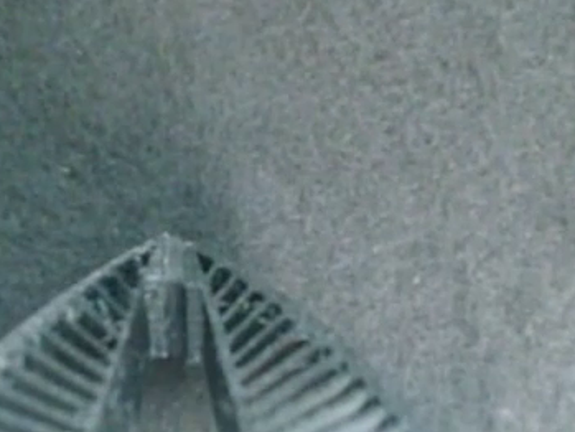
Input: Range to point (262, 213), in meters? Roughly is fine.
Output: 0.14 m
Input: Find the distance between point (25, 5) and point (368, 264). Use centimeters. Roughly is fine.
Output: 8 cm
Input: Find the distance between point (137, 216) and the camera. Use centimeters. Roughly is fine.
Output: 14 cm
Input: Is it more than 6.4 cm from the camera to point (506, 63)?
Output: Yes
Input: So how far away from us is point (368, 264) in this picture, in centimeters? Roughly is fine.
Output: 14 cm
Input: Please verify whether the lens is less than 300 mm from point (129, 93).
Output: Yes
